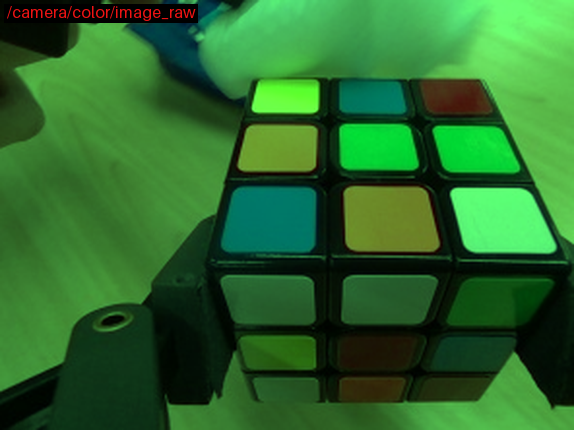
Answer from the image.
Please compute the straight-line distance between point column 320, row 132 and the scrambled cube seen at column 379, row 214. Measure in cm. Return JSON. {"estimate_cm": 2.4}
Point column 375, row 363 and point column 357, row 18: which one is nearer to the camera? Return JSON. {"estimate": "point column 375, row 363"}
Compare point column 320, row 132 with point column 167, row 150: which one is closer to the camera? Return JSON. {"estimate": "point column 320, row 132"}
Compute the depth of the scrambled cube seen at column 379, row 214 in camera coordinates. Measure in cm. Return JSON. {"estimate_cm": 7.2}
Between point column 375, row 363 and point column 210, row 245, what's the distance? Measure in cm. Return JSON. {"estimate_cm": 4.3}
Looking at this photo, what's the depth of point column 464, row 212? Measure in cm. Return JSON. {"estimate_cm": 7.1}
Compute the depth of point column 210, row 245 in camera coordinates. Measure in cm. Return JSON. {"estimate_cm": 7.1}
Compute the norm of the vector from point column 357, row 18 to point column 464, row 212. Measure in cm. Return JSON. {"estimate_cm": 6.5}
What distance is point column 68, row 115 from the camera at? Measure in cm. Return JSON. {"estimate_cm": 24.4}
